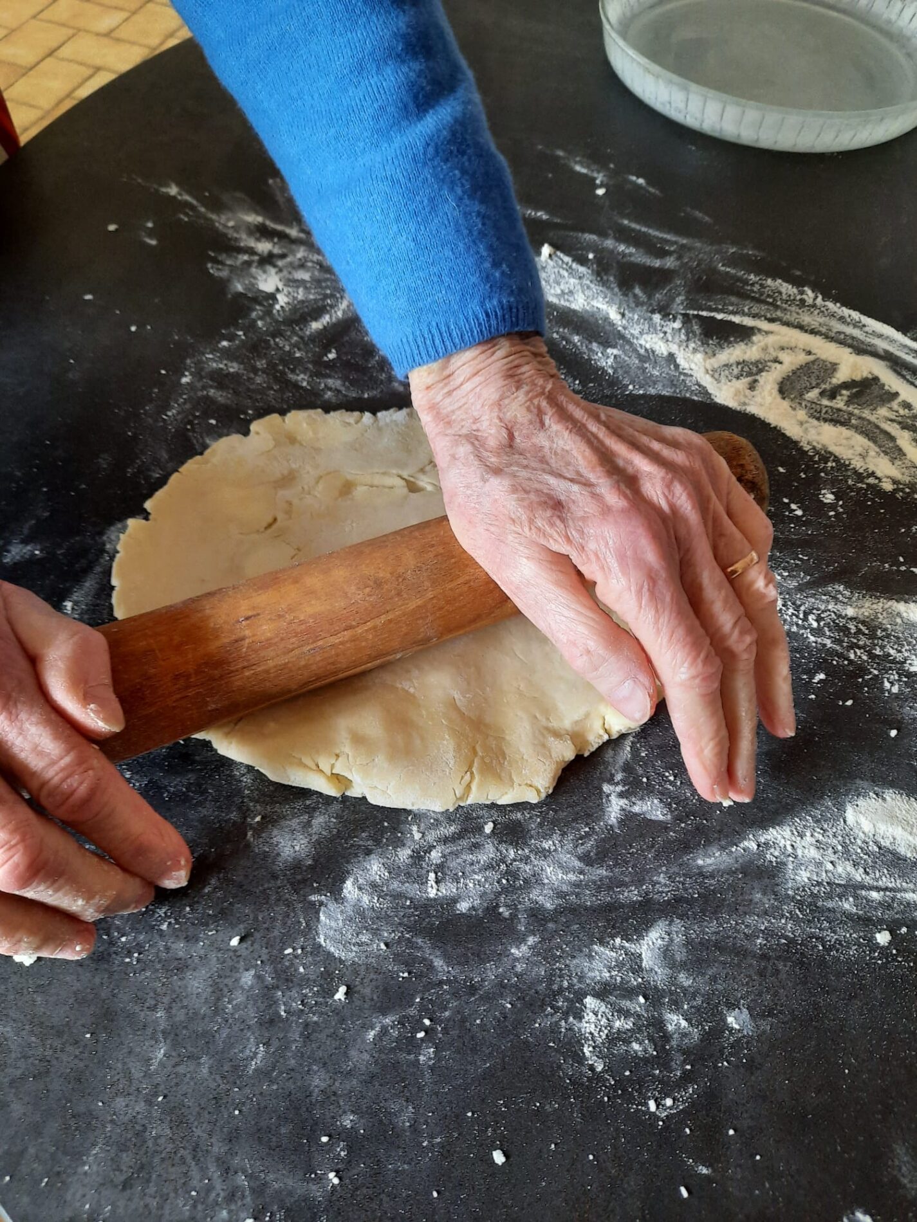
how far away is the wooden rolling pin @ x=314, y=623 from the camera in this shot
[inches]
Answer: about 20 inches
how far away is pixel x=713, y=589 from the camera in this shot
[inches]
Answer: about 20 inches
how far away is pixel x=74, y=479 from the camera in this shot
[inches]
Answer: about 25 inches
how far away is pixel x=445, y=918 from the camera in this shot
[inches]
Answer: about 20 inches
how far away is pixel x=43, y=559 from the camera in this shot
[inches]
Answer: about 24 inches
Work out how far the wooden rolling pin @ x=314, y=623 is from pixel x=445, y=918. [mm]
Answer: about 142 millimetres
